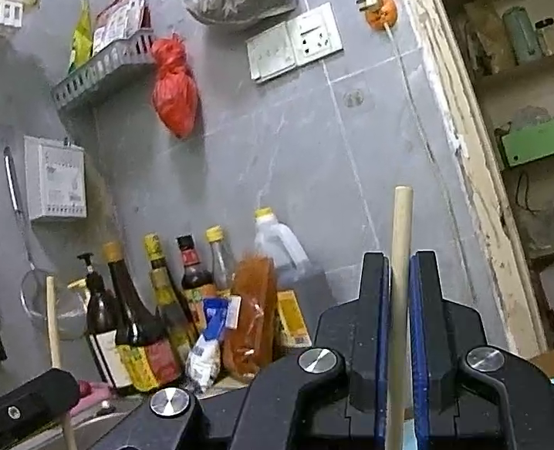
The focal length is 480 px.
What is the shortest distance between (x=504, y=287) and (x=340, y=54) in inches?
17.90

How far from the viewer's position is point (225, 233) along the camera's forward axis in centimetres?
89.1

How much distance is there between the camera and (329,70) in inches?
29.13

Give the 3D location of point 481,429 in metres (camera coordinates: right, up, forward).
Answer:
(0.029, -0.033, 0.065)

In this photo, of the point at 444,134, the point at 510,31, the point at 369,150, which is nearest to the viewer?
the point at 444,134

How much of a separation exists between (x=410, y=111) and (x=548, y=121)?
120.9 centimetres

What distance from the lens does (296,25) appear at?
74.8 cm

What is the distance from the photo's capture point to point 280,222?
827 mm

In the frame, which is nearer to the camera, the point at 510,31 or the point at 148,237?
the point at 148,237

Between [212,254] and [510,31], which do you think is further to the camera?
[510,31]

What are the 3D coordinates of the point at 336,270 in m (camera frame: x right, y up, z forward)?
(0.097, -0.077, 0.791)

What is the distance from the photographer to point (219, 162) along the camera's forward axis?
87.5 centimetres

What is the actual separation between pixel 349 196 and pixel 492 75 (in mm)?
1334

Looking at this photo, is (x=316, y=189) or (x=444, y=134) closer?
(x=444, y=134)

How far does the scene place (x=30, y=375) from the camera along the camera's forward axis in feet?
2.503

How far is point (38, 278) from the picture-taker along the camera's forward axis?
0.837 meters

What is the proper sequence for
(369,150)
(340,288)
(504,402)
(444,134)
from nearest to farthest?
(504,402) < (444,134) < (369,150) < (340,288)

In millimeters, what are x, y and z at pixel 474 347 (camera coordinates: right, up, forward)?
(36, -24, 82)

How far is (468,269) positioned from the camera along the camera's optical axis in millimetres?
686

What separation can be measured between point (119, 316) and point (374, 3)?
664mm

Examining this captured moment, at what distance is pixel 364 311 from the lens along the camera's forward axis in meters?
0.094

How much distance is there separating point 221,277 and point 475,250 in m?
0.449

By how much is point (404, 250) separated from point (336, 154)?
659 millimetres
